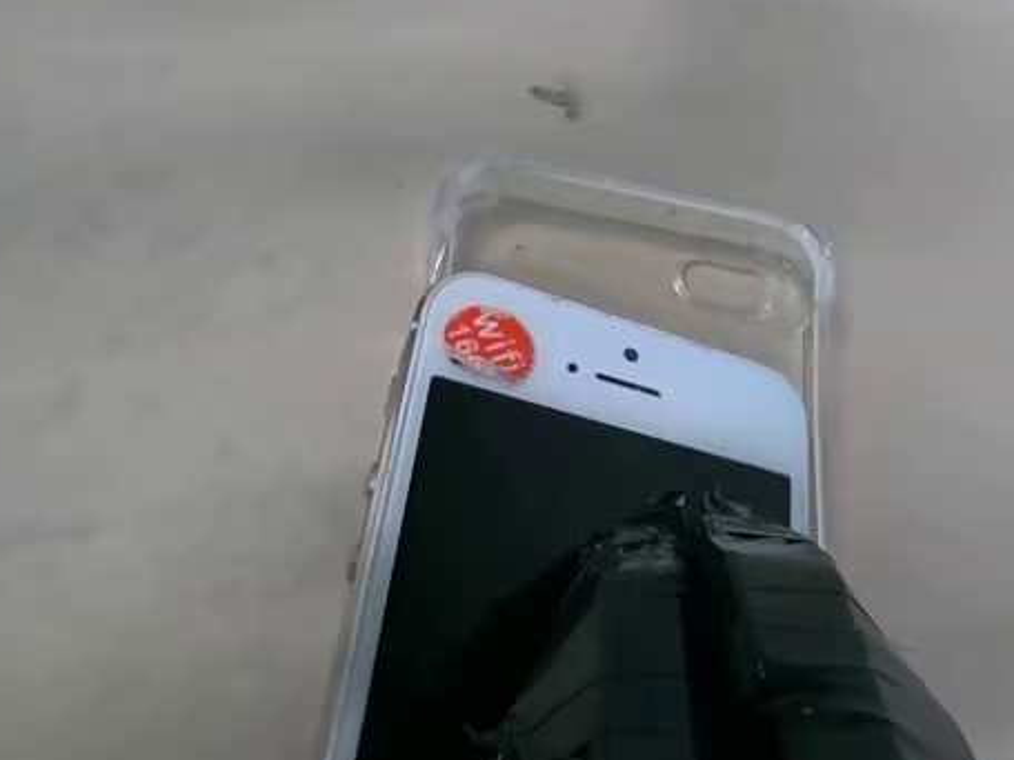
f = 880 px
Planning a pinch grasp: is the red sticker narrower than the 1 inch finger gap?
a) No
b) Yes
b) Yes
Estimate depth: the red sticker.
a) 4 inches
b) 8 inches
a) 4 inches
